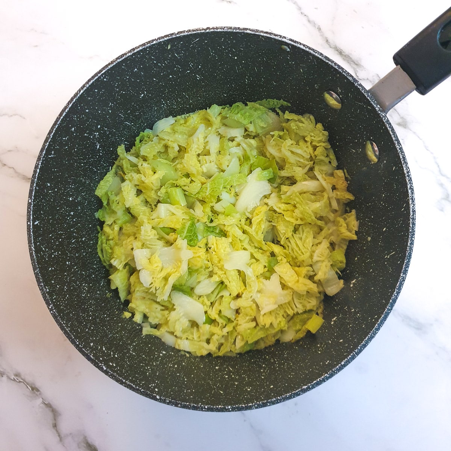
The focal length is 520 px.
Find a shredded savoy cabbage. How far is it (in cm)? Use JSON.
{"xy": [227, 227], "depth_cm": 29.4}
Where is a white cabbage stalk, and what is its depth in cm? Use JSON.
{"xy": [252, 192], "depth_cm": 29.5}
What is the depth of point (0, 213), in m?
0.30
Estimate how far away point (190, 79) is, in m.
0.29
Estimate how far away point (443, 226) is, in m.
0.30
